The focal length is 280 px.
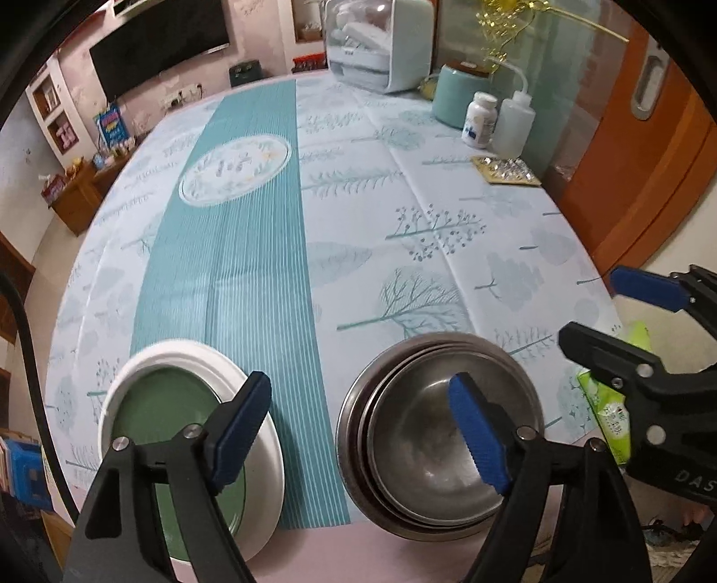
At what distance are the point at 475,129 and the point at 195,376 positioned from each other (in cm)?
51.6

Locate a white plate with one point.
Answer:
(179, 359)

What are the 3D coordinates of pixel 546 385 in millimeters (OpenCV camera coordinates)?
(185, 79, 216)

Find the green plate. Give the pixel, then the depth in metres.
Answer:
(164, 403), 0.193 metres

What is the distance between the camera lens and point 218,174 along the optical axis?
0.375 meters

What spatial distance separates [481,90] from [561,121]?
158mm

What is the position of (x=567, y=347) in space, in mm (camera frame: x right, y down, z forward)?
(95, 20, 97)

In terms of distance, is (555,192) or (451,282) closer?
(451,282)

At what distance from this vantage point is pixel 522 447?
6.4cm

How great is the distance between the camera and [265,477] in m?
0.173

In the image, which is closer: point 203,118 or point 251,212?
point 251,212

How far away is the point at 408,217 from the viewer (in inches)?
12.35

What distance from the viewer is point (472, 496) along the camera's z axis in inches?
5.09

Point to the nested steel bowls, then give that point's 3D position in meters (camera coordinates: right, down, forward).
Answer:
[442, 442], at (0.054, 0.088, 0.154)

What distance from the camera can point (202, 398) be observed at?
0.189 metres

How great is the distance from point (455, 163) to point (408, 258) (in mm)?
216

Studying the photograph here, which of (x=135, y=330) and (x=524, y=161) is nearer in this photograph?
(x=135, y=330)

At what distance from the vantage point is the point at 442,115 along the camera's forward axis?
424 mm

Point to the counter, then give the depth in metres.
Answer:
[403,202], 0.326 metres

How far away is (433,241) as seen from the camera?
11.62 inches

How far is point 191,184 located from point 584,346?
52.0cm
